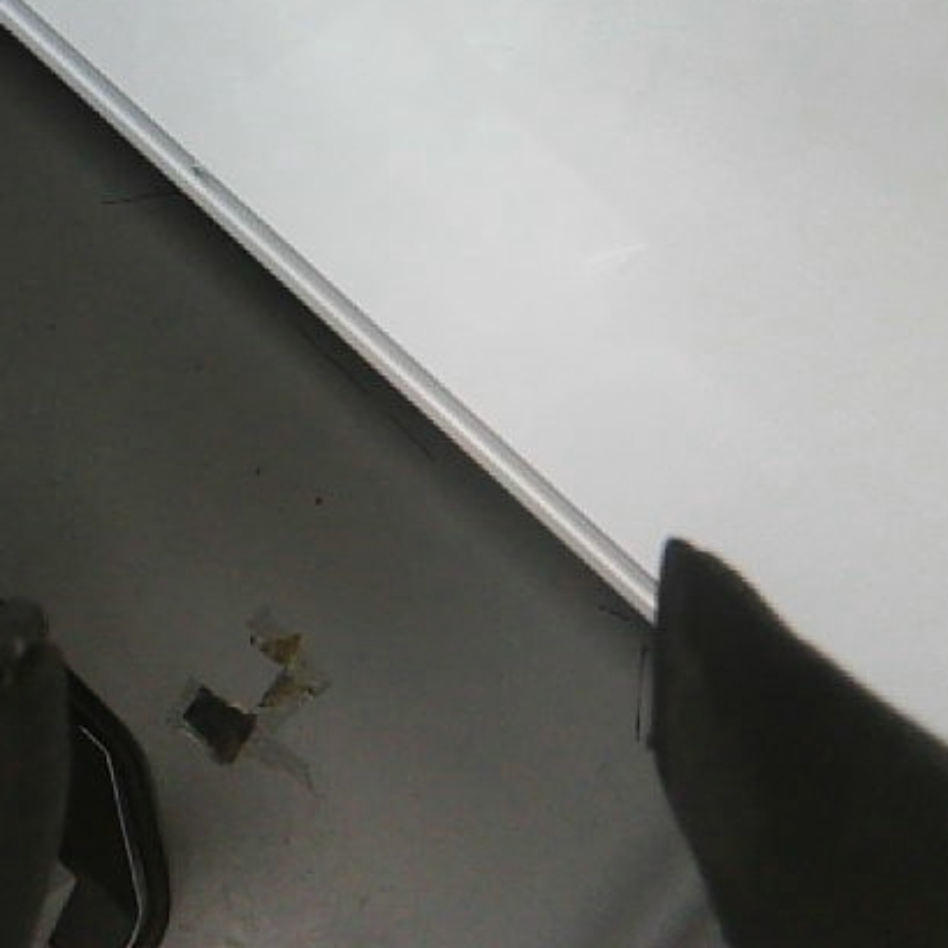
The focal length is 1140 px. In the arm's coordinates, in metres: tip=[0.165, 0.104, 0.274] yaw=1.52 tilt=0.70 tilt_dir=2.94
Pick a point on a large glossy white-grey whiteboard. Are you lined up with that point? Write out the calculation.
Large glossy white-grey whiteboard: pixel (673, 154)
Where the gripper would land if lowered straight down: (235, 759)
Gap right in the image ≈ 0.131 m
Gap up in the image ≈ 0.182 m
Image right, in the arm's axes = (cos(yaw), sin(yaw)) = (cos(1.52), sin(1.52)) = (0.051, 0.999)
Image up, in the arm's axes = (-sin(yaw), cos(yaw)) = (-0.999, 0.051)
Move = gap right × image right + gap up × image up = 0.131 × (0.051, 0.999) + 0.182 × (-0.999, 0.051) = (-0.175, 0.140) m
New position = tip + move = (0.165, 0.104) + (-0.175, 0.140) = (-0.010, 0.244) m
Length of the move = √((-0.175)² + 0.140²) = 0.224 m
Lined up (within 0.02 m)? 0.224 ≥ 0.02, so no
